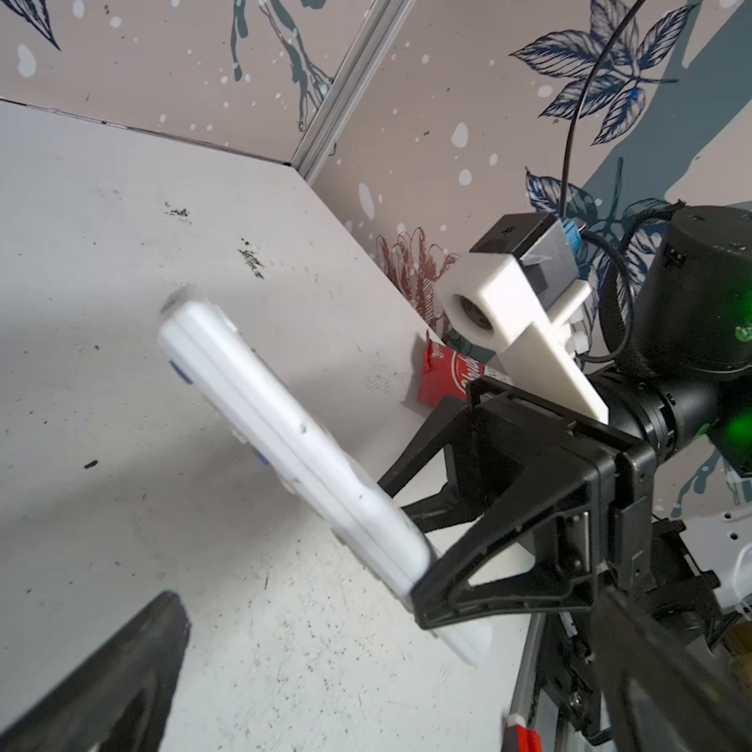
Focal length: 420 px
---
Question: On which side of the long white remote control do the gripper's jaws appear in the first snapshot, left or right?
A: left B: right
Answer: B

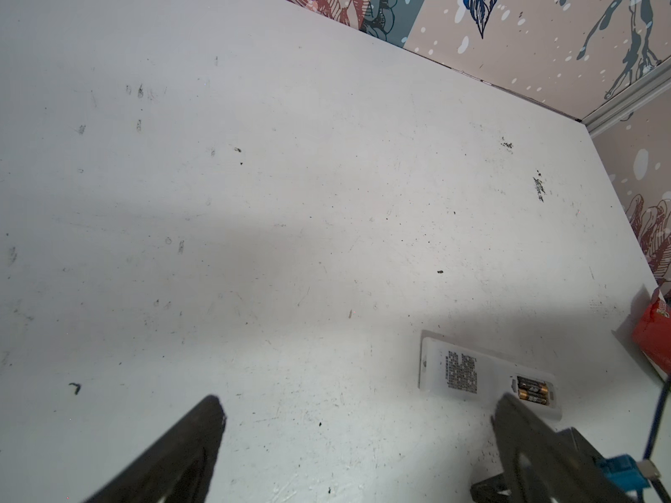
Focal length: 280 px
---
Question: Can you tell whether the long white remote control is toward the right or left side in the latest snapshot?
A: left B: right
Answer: B

